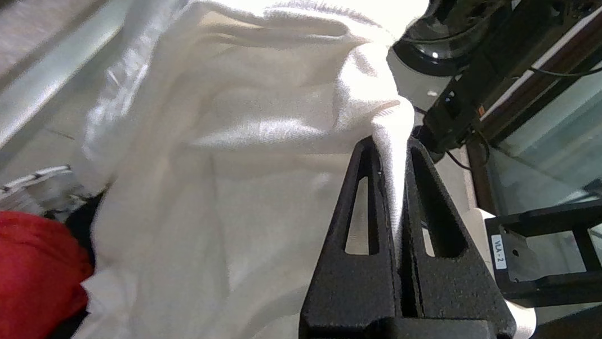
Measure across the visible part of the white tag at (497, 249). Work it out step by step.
Physical span ≈ 3.8 cm
Opposite edges: (495, 234), (501, 269)
Span in the image = √((501 − 495)² + (269 − 234)²) = 36 px
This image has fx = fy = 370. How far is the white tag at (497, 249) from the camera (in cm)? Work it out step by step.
Distance from the camera = focal length × physical span ÷ span in the image = 370 × 3.8 ÷ 36 = 39.1 cm
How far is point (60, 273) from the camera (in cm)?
47.8
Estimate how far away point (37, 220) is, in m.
0.502
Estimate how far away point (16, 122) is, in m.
0.815
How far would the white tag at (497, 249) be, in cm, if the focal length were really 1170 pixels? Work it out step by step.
Distance from the camera = focal length × physical span ÷ span in the image = 1170 × 3.8 ÷ 36 = 123.5 cm
